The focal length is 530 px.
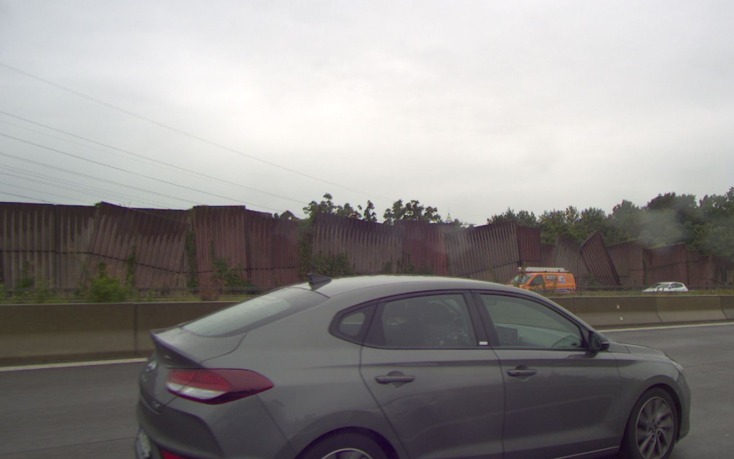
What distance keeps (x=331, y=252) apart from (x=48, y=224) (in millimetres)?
15087

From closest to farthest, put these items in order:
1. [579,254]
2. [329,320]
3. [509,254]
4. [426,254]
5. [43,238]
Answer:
[329,320]
[43,238]
[426,254]
[509,254]
[579,254]

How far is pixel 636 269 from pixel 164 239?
40.6 metres

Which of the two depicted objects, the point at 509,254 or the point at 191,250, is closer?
the point at 191,250

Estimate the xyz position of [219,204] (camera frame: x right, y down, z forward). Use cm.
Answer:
(-835, -132, 3084)

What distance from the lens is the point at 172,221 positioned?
29617 millimetres

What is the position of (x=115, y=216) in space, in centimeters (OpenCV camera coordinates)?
(-1300, -61, 2835)

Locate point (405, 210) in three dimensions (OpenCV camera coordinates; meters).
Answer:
(3.21, -1.52, 43.68)

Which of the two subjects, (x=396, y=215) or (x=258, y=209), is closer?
(x=258, y=209)

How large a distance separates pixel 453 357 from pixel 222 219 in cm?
2903

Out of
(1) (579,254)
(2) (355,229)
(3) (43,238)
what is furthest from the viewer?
(1) (579,254)

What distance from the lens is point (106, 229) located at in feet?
92.4

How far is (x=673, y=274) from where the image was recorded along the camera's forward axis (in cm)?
5015

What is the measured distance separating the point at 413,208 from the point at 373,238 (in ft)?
29.1

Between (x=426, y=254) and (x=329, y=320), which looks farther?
(x=426, y=254)

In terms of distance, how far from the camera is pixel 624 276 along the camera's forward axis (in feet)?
154

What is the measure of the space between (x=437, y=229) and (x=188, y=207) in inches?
662

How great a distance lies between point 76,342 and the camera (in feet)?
11.5

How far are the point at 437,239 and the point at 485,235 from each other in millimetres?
4362

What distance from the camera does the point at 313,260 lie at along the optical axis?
3311 cm

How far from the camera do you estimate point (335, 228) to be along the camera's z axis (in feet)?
111

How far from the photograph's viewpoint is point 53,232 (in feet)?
89.4

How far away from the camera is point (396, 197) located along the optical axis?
143ft
